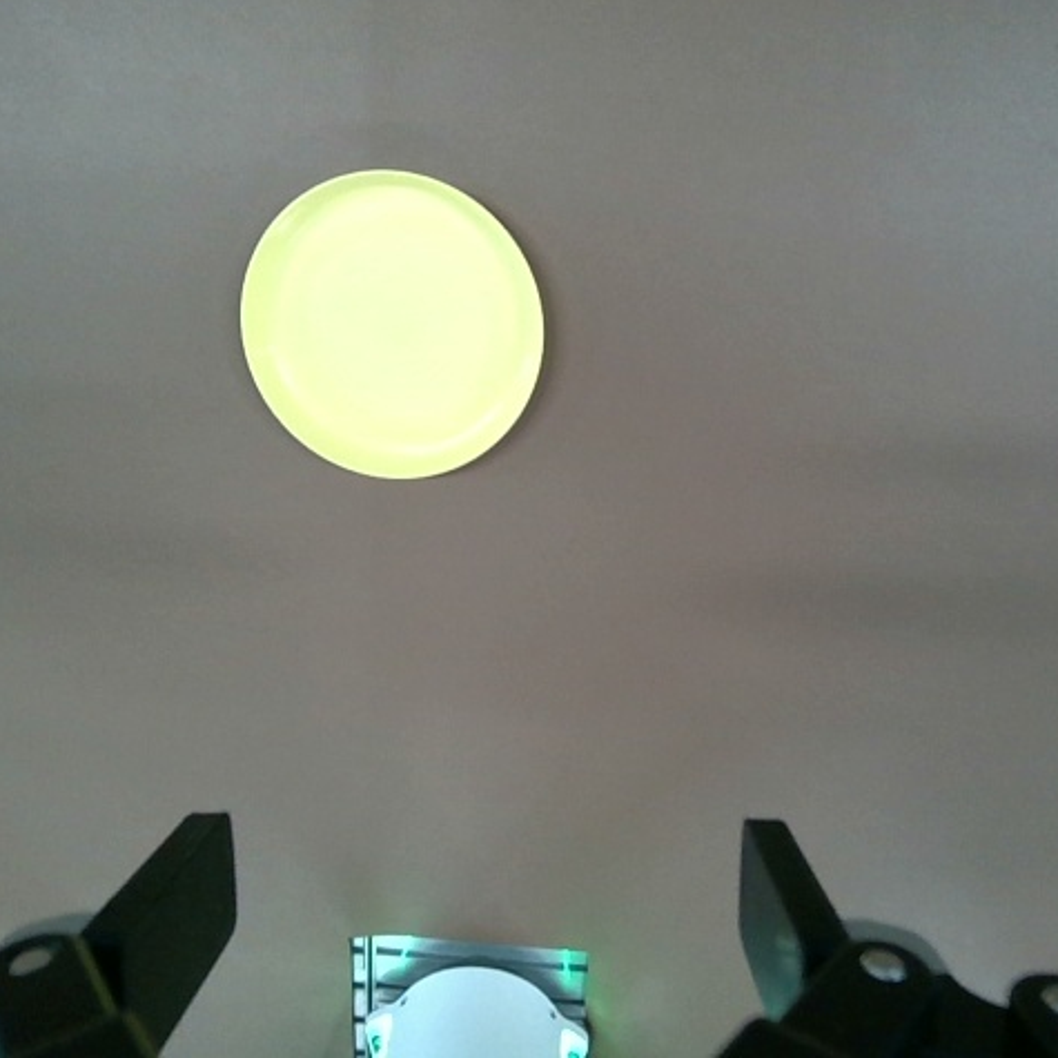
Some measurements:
From the lens, the yellow plate is about 21.3 in away.
The estimated width of the yellow plate is 7.4 in.
